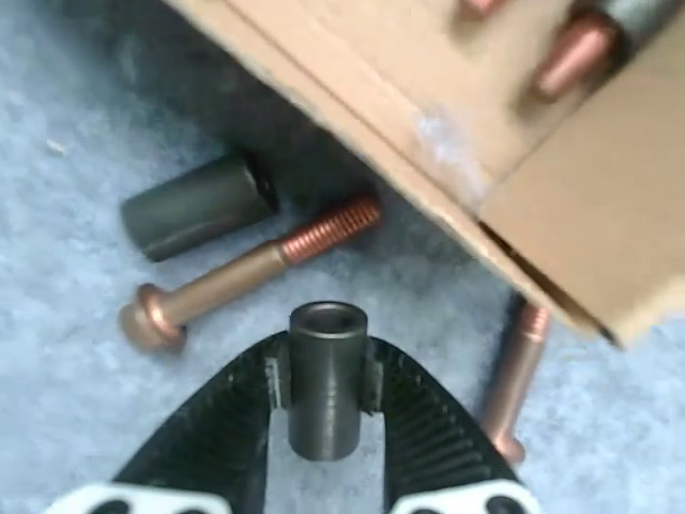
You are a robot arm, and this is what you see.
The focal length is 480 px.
**Tell me how far into the scene the point at x=321, y=435 sits, measured from the camera.**
11.0 cm

**How far off is the point at x=107, y=458 from whoever took this picture?**
15.7 cm

**the depth at the sleeve at x=323, y=391?**
10.6 cm

**Depth of the cardboard box at x=428, y=140 from the viewer?**
11.9 cm

**Find the distance between the point at x=575, y=441 and the camera.**
15.3 cm

**Say the depth of the point at x=208, y=298.**
12.7 cm

